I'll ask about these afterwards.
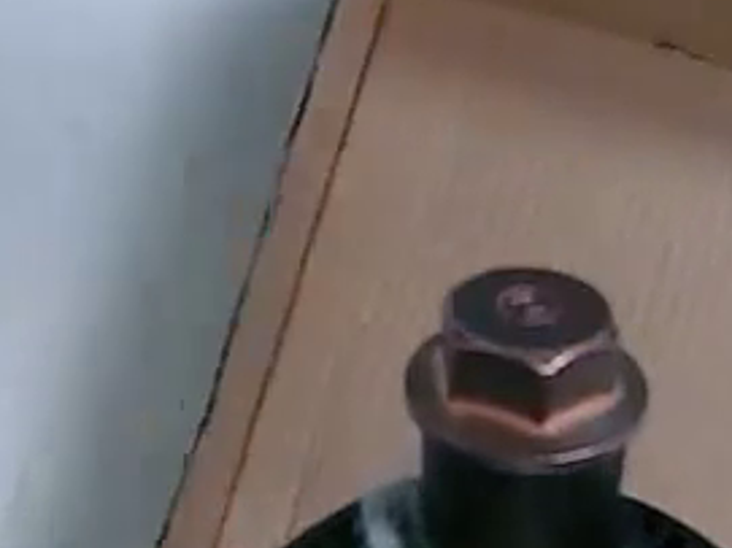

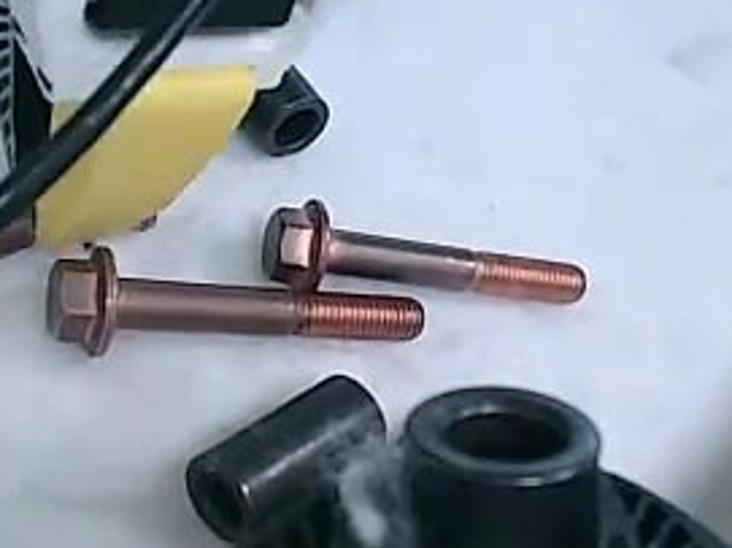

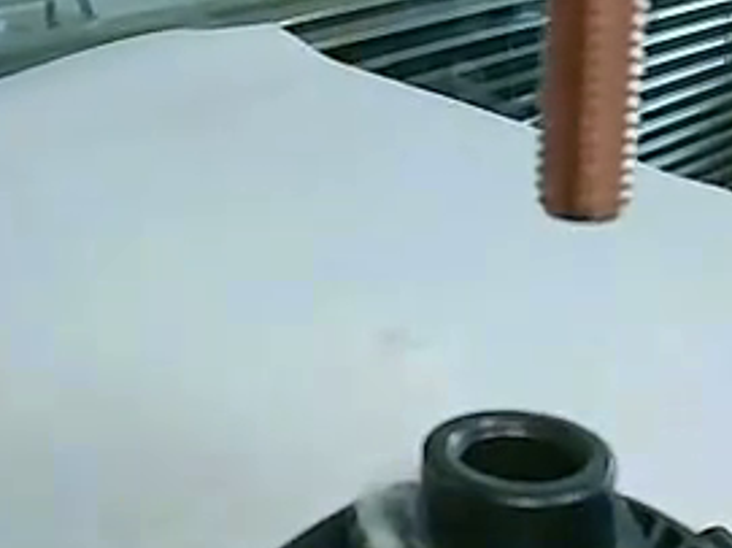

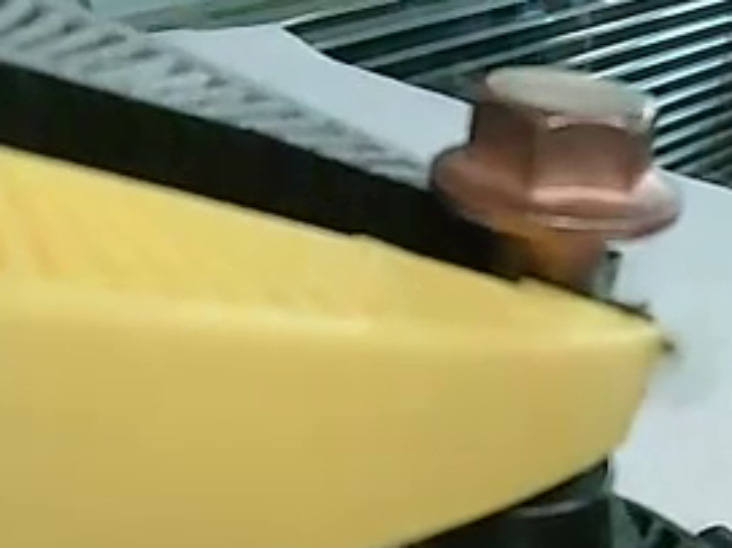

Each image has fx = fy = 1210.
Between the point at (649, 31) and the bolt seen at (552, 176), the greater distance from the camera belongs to the point at (649, 31).
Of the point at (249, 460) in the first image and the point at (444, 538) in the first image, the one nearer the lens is the point at (444, 538) in the first image.
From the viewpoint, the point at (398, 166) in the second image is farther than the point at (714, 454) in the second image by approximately 4 centimetres.
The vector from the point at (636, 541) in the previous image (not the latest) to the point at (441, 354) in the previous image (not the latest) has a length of 31 centimetres.
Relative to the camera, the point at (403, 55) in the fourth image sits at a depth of 99 centimetres.
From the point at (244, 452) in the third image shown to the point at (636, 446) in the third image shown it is 12 centimetres.
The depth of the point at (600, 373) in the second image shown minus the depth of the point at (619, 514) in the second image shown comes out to 15 centimetres.
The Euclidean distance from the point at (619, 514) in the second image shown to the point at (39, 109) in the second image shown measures 16 centimetres.
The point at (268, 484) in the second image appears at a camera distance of 21 centimetres.
